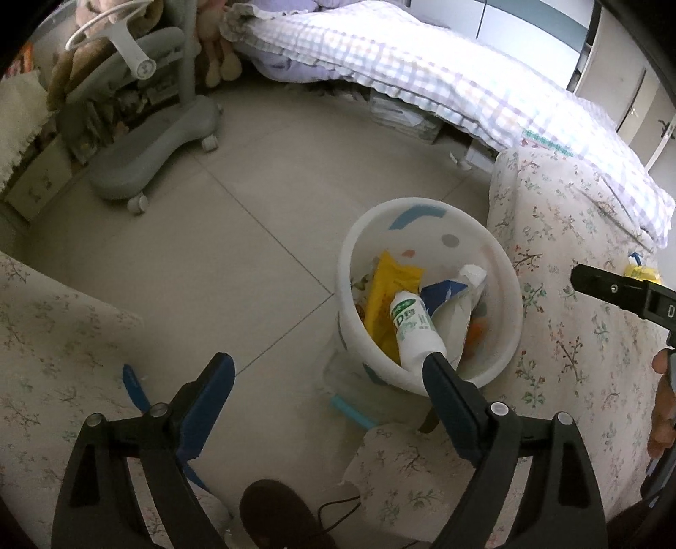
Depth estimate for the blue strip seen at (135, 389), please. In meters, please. Approx. 0.365 m
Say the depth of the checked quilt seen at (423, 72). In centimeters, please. Approx. 42.0 cm
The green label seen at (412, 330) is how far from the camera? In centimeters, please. Approx. 19.7 cm
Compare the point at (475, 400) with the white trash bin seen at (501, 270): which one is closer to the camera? The point at (475, 400)
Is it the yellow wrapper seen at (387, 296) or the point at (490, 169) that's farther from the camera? The point at (490, 169)
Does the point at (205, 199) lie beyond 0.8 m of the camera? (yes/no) No
